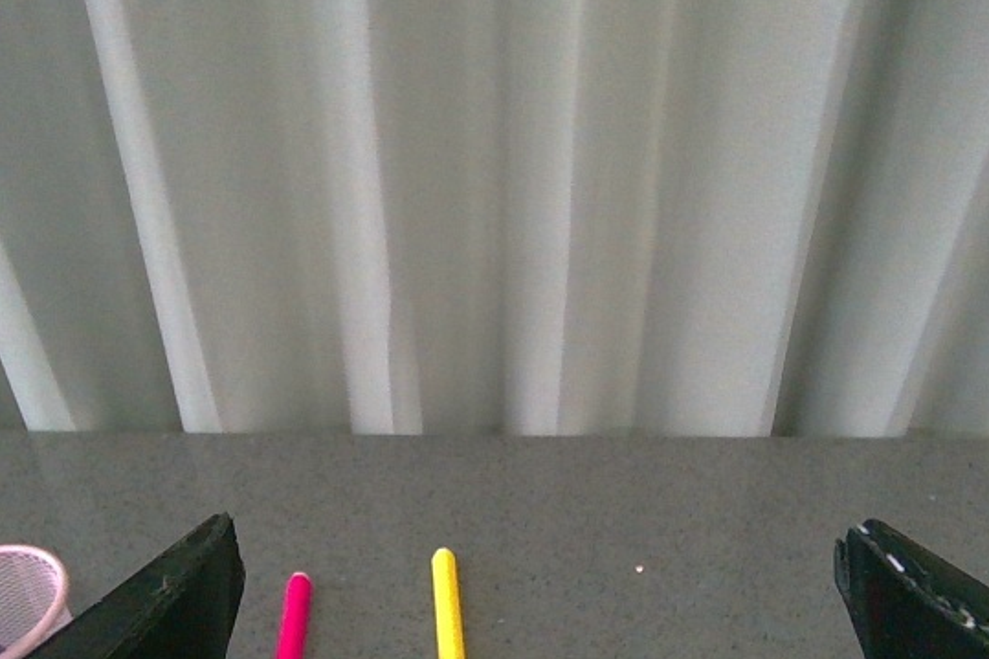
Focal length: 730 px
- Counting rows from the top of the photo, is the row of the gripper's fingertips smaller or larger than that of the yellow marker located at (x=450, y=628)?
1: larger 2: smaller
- 2
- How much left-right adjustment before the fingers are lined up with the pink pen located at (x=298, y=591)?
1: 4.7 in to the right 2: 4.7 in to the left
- 2
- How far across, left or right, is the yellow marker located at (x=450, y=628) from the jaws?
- 0.8 in to the left.
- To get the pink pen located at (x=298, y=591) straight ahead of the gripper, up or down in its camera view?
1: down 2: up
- 1
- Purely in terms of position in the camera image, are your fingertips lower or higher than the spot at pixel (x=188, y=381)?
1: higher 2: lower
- 2
